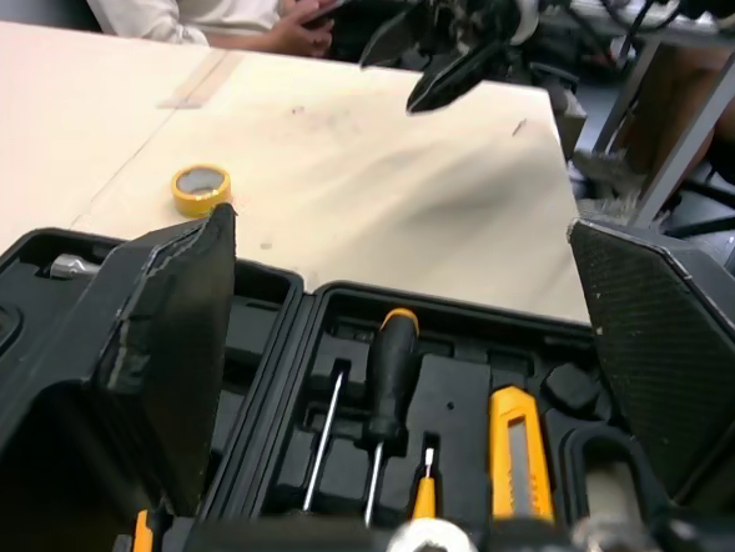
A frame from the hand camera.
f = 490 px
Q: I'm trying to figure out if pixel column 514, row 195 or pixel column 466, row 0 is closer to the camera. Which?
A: Pixel column 466, row 0.
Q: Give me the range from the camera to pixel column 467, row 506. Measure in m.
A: 0.225 meters.
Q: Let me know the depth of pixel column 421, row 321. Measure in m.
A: 0.297 meters.
